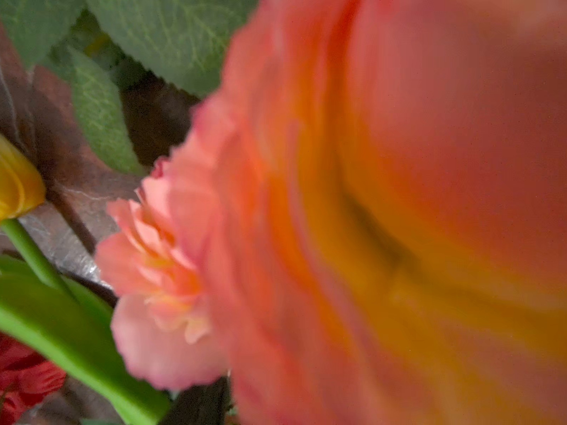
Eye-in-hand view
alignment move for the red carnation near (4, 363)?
left by 10 cm; down by 1 cm

